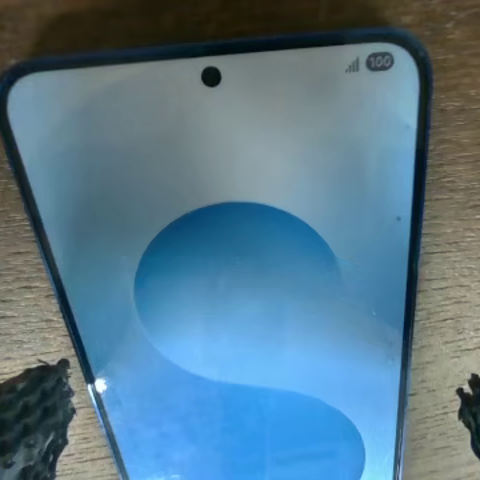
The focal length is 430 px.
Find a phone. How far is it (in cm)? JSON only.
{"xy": [218, 160], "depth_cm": 8.3}
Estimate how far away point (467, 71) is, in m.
0.087
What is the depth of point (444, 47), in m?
0.085
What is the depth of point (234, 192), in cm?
8.5
